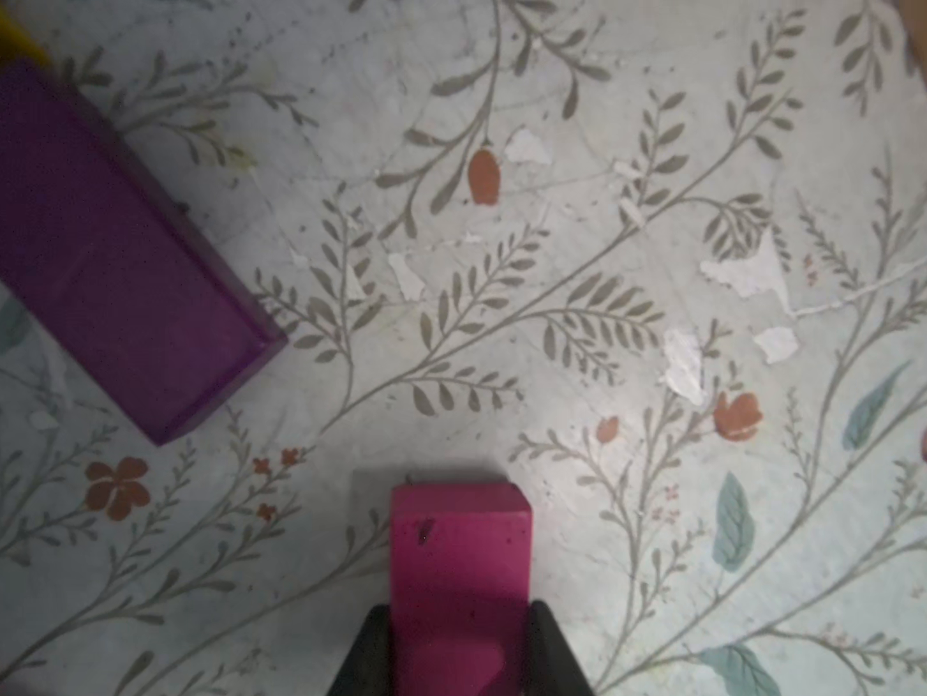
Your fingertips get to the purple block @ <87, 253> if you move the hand 2.5 inches to the left, 2.9 inches up and 0.6 inches forward.
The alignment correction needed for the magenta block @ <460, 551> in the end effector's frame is 0.0 inches to the right and 0.9 inches up.
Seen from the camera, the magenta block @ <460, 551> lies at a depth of 3.3 inches.
